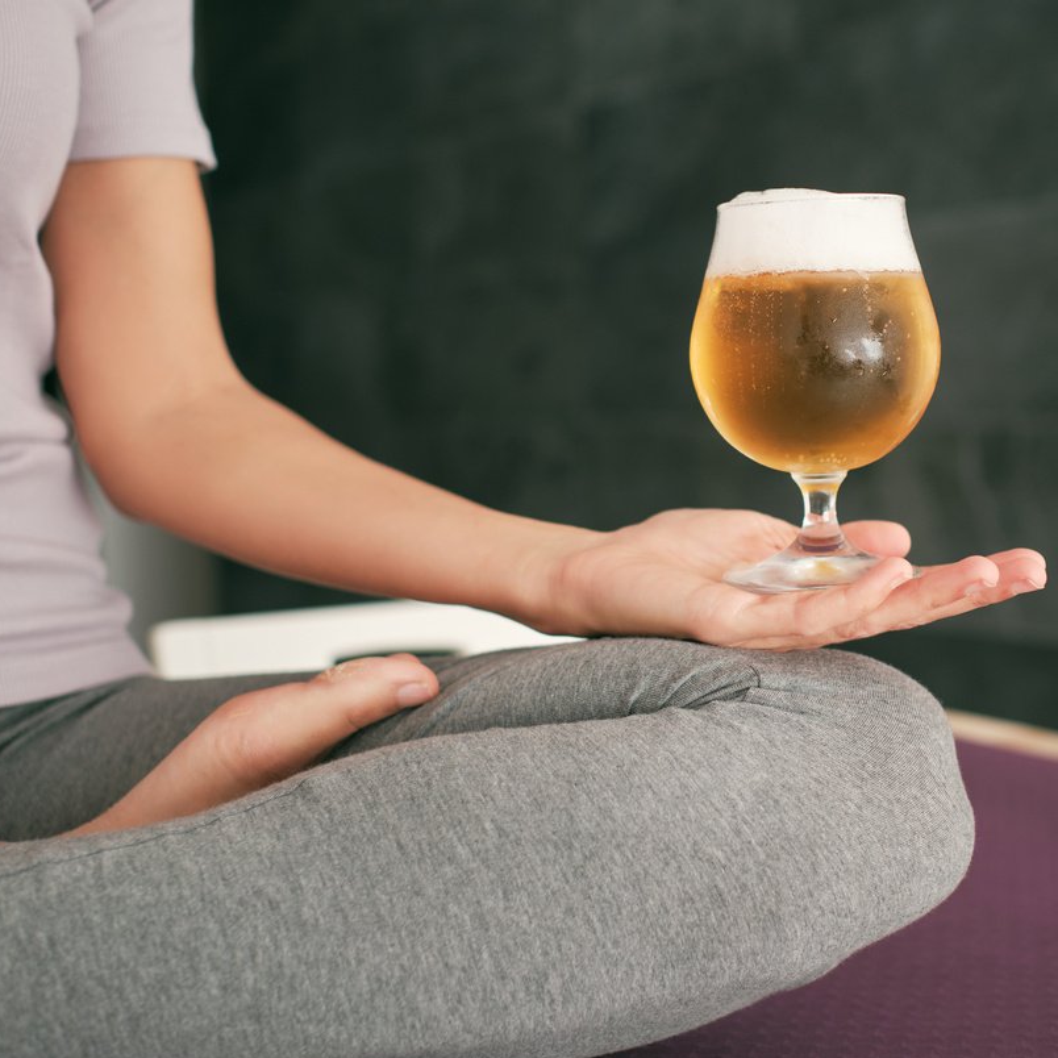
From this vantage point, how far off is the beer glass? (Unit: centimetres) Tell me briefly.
The depth is 88.1 cm.
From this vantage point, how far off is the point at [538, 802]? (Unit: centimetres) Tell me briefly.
The depth is 77.4 cm.
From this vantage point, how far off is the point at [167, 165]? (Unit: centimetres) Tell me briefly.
The depth is 110.1 cm.
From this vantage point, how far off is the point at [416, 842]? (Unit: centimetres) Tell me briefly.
The depth is 76.3 cm.
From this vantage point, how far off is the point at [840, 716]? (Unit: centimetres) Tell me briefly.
The depth is 83.3 cm.
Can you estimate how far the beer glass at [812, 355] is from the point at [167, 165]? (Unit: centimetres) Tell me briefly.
~37.5 cm
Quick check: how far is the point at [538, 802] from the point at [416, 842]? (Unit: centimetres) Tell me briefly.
roughly 4.2 cm
